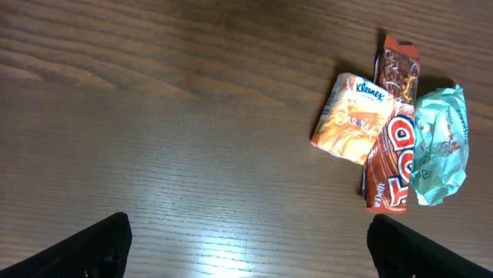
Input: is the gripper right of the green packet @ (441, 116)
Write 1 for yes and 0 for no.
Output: 0
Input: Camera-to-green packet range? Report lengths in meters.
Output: 0.237
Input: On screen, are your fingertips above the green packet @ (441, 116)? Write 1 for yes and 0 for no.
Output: 0
